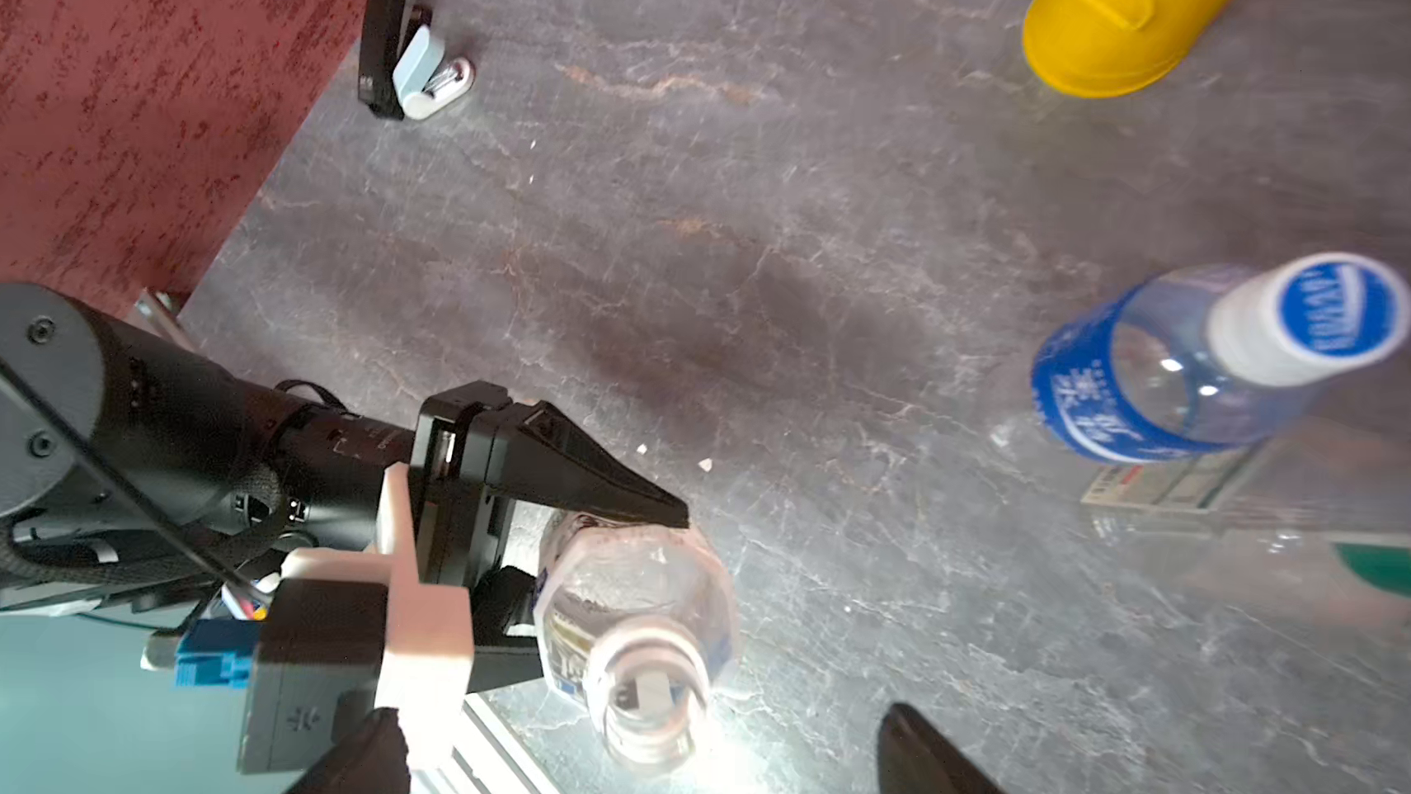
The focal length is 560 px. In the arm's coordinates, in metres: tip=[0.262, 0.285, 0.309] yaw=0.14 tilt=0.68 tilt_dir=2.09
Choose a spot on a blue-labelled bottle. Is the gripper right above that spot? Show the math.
Blue-labelled bottle: at (1178, 375)
Where the gripper would land: (696, 665)
Error right in the picture ≈ 0.150 m
Error up in the picture ≈ 0.081 m
Picture right, in the arm's axes = (cos(yaw), sin(yaw)) = (cos(0.14), sin(0.14)) = (0.990, 0.140)
Picture up, in the arm's axes = (-sin(yaw), cos(yaw)) = (-0.140, 0.990)
Move = error right × picture right + error up × picture up = 0.150 × (0.990, 0.140) + 0.081 × (-0.140, 0.990) = (0.137, 0.101) m
New position = tip + move = (0.262, 0.285) + (0.137, 0.101) = (0.399, 0.386) m
Distance to move = √(0.137² + 0.101²) = 0.170 m
Lined up (within 0.02 m)? 0.170 ≥ 0.02, so no
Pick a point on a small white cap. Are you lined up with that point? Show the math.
Small white cap: at (1272, 343)
Where the gripper would land: (696, 665)
Error right in the picture ≈ 0.153 m
Error up in the picture ≈ 0.080 m
Picture right, in the arm's axes = (cos(yaw), sin(yaw)) = (cos(0.14), sin(0.14)) = (0.990, 0.140)
Picture up, in the arm's axes = (-sin(yaw), cos(yaw)) = (-0.140, 0.990)
Move = error right × picture right + error up × picture up = 0.153 × (0.990, 0.140) + 0.080 × (-0.140, 0.990) = (0.140, 0.101) m
New position = tip + move = (0.262, 0.285) + (0.140, 0.101) = (0.402, 0.386) m
Distance to move = √(0.140² + 0.101²) = 0.173 m
Lined up (within 0.02 m)? 0.173 ≥ 0.02, so no
